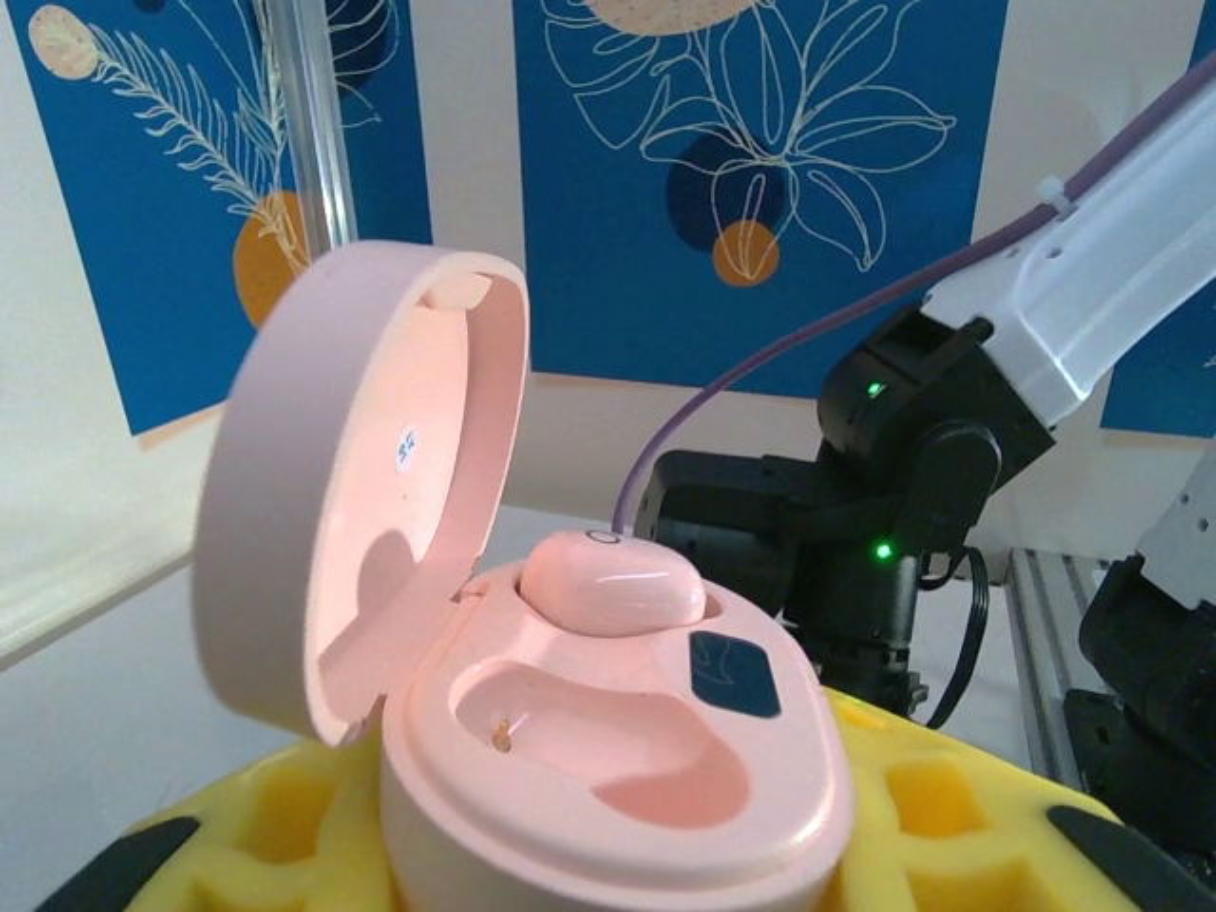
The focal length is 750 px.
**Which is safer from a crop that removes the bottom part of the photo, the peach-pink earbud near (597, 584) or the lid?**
the lid

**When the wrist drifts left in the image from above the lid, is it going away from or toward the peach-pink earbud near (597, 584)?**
away from

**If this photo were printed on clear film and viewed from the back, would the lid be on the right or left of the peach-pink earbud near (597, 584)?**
right

